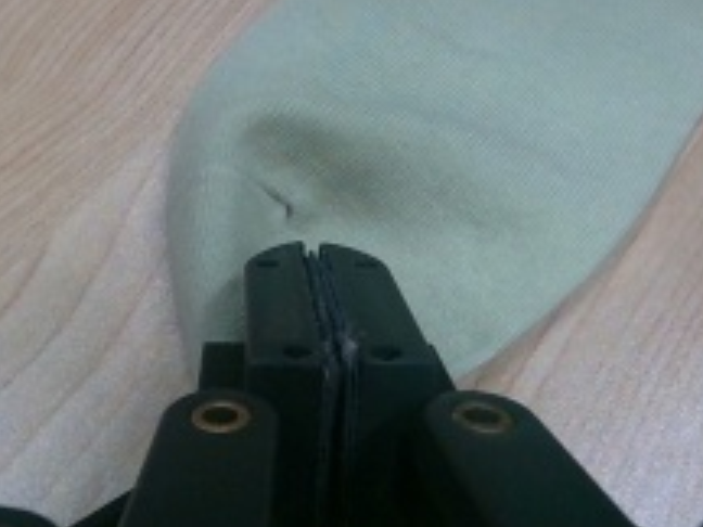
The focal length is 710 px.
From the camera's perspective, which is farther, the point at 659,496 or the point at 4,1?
the point at 4,1

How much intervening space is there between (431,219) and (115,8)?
0.084m

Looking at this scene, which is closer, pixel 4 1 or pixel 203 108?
pixel 203 108

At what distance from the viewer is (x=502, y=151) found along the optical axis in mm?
118

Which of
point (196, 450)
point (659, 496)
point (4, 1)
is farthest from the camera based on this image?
point (4, 1)

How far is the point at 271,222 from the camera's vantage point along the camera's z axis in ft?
0.347

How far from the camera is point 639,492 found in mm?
111

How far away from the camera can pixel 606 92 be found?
0.143 m

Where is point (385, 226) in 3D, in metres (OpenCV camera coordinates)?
(0.005, -0.006, 0.109)

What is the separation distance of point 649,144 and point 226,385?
9.7 cm

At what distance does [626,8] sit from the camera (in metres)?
0.153

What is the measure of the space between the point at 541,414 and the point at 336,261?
4.4 centimetres

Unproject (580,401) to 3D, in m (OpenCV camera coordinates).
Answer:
(0.035, 0.022, 0.116)

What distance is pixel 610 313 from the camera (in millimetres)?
124

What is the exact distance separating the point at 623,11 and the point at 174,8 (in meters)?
0.091

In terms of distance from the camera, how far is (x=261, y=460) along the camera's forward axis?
2.53 inches

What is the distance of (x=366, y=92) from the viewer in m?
0.121

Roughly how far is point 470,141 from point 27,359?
3.14 inches

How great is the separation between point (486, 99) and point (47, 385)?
3.43 inches

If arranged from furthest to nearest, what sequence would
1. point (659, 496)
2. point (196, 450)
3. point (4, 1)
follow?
point (4, 1)
point (659, 496)
point (196, 450)

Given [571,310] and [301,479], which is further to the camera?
[571,310]

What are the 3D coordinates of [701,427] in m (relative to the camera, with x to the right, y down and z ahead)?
(0.053, 0.025, 0.117)

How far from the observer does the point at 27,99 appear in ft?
0.427
